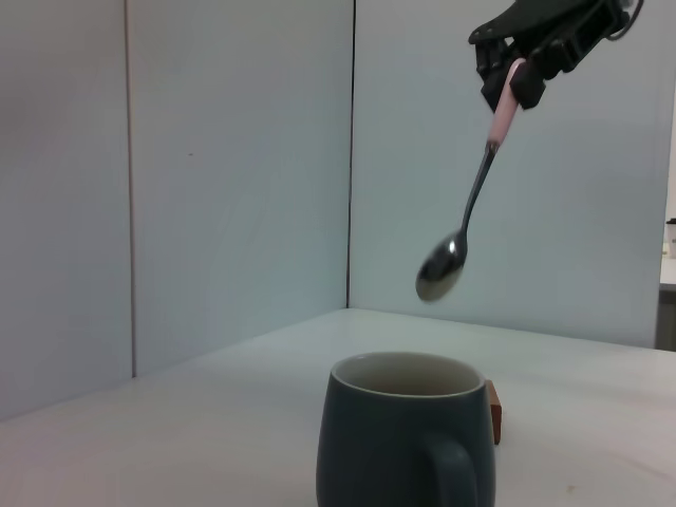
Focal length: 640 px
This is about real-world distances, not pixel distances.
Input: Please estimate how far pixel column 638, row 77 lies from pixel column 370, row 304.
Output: 44.7 centimeters
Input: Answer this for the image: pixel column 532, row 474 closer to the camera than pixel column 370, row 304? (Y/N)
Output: Y
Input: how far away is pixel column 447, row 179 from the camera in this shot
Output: 86.2 centimeters
